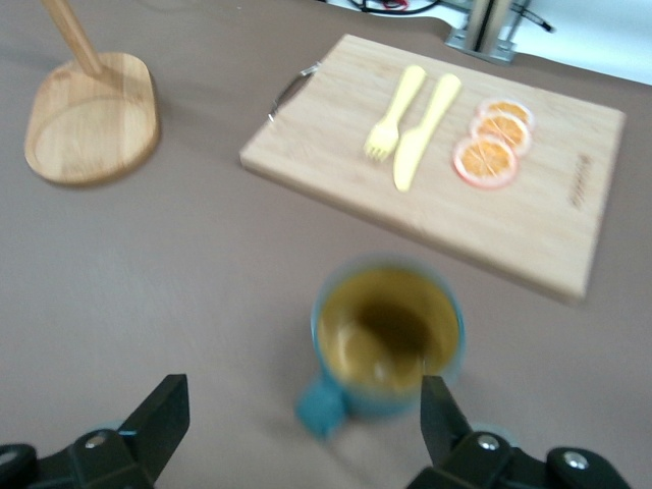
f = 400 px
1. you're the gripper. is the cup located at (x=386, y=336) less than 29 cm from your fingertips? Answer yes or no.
Yes
